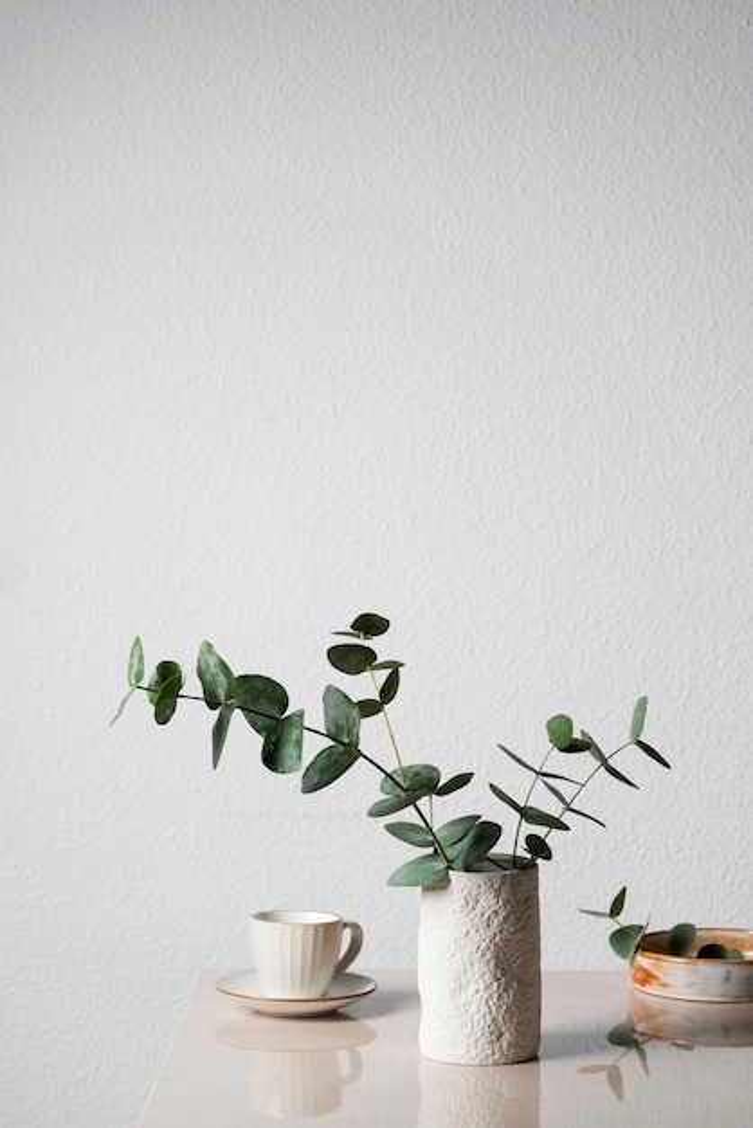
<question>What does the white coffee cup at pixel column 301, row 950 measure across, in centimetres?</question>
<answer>9.6 cm</answer>
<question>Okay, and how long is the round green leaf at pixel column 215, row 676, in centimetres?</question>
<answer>5.2 cm</answer>
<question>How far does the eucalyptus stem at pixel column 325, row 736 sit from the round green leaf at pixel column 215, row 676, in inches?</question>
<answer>4.2 in</answer>
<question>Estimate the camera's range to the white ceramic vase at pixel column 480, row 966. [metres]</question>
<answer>1.800 m</answer>
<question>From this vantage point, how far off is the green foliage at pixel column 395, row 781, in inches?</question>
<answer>72.3 in</answer>
